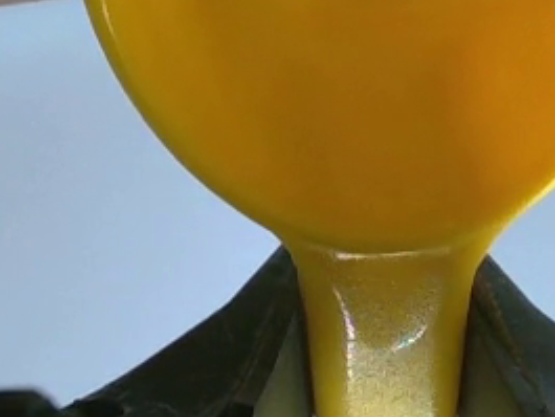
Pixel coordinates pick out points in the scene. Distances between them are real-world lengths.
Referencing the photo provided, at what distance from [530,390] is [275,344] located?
0.094ft

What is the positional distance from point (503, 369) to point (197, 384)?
29 mm

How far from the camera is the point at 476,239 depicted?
0.094 metres

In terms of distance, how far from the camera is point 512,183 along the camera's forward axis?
9.1cm

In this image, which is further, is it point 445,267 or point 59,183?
point 59,183

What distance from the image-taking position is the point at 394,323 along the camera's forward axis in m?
0.108

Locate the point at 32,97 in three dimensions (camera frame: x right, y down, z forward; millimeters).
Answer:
(-215, -100, 759)

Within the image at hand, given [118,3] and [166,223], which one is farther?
[166,223]

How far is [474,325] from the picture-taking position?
99mm

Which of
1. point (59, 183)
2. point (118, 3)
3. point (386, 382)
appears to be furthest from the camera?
point (59, 183)

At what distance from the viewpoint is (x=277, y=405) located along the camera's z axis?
0.088 meters

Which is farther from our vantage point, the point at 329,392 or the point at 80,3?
the point at 80,3

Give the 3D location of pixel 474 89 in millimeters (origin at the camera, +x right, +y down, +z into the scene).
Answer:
(22, -14, 92)

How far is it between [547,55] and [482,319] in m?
0.032

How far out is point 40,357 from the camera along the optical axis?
0.705 meters

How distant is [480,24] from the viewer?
0.091 metres

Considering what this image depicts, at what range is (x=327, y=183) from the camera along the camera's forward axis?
9.4 cm

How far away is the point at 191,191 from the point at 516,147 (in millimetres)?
775

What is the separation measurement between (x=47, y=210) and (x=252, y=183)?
0.677 metres

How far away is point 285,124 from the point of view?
93mm

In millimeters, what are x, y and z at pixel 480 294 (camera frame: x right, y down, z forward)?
(26, 11, 103)

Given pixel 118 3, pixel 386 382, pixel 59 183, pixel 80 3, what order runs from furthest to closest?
pixel 80 3 → pixel 59 183 → pixel 386 382 → pixel 118 3
